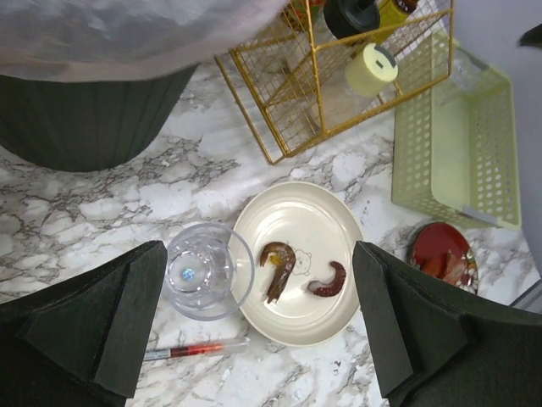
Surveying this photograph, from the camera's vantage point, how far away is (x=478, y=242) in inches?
23.90

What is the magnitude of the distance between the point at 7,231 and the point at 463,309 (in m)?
0.369

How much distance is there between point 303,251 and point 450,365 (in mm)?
365

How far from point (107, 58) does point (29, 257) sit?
273 mm

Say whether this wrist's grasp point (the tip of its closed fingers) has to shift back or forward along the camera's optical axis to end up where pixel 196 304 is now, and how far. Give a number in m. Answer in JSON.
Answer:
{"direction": "forward", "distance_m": 0.196}

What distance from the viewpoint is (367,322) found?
0.421 feet

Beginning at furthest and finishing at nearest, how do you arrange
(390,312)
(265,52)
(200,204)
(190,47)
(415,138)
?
(415,138) → (265,52) → (200,204) → (190,47) → (390,312)

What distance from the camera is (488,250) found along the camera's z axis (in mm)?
615

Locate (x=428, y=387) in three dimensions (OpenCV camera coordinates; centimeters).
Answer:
(3.7, 4.3, 8.0)

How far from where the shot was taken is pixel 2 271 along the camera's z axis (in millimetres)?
296

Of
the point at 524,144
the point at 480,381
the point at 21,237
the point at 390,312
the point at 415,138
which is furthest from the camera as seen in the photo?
the point at 524,144

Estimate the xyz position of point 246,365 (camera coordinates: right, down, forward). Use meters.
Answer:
(-0.031, 0.180, 0.377)

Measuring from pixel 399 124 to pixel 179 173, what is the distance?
372 millimetres

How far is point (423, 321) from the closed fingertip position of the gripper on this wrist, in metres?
0.081

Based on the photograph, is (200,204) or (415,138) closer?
(200,204)

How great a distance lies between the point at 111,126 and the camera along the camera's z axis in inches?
9.13

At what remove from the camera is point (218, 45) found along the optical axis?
13.1cm

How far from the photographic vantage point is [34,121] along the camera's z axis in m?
0.202

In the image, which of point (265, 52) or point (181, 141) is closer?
point (181, 141)

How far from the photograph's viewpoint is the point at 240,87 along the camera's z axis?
0.442 metres

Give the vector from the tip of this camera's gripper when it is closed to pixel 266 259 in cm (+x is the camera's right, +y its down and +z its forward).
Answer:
(-0.2, 4.2, 24.7)

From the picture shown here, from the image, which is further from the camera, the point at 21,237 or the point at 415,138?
the point at 415,138

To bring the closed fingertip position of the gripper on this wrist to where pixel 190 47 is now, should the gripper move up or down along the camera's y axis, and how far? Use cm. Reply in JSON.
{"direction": "up", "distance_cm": 7.9}

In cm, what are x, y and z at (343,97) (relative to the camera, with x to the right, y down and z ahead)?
(8.1, -12.8, 38.7)

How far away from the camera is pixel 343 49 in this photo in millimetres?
345

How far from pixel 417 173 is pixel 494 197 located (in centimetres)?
20.0

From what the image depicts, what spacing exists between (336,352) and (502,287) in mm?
393
